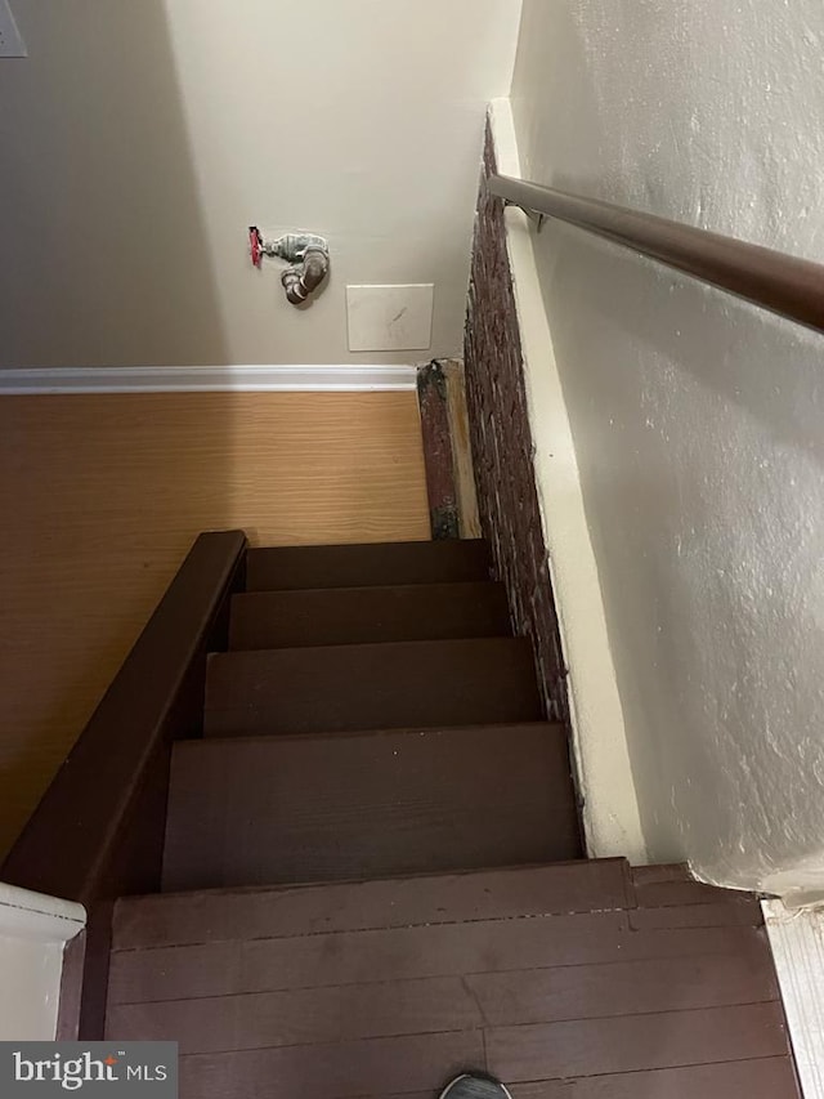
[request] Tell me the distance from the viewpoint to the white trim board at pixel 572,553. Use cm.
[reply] Roughly 166.8 centimeters.
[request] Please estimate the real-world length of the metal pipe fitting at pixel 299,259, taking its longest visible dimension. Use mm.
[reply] I make the metal pipe fitting at pixel 299,259 about 186 millimeters.
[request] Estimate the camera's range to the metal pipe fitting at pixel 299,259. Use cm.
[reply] The depth is 234.0 centimeters.
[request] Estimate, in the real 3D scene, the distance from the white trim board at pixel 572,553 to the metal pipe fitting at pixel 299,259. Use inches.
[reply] Estimated: 40.5 inches.
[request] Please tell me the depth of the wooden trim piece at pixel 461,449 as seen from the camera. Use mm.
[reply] It's about 2611 millimeters away.
